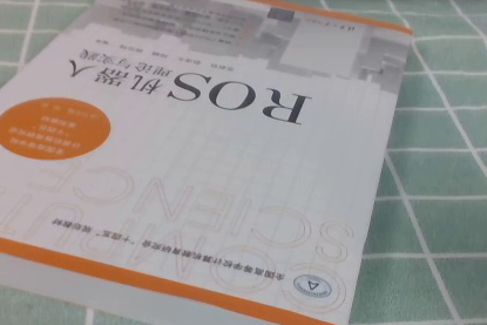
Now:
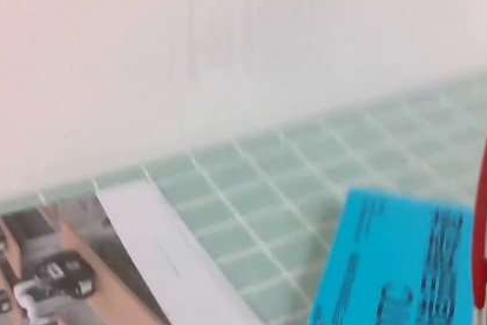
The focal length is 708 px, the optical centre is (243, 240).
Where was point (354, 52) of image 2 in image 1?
out of view
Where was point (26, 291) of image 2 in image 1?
out of view
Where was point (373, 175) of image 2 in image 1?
out of view
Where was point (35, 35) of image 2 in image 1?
out of view
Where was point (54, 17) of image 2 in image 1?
out of view
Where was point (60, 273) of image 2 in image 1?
out of view
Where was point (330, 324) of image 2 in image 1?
out of view
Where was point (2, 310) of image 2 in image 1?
out of view
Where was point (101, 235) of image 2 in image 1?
out of view
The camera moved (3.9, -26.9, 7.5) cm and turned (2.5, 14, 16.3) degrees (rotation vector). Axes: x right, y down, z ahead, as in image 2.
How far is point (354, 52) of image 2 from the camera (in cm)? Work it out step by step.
Same point in image 1: out of view, so can't triangulate
Depth by eye ≈ 71.7 cm
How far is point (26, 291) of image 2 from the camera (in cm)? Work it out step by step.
Same point in image 1: out of view, so can't triangulate
Depth by eye ≈ 52.3 cm
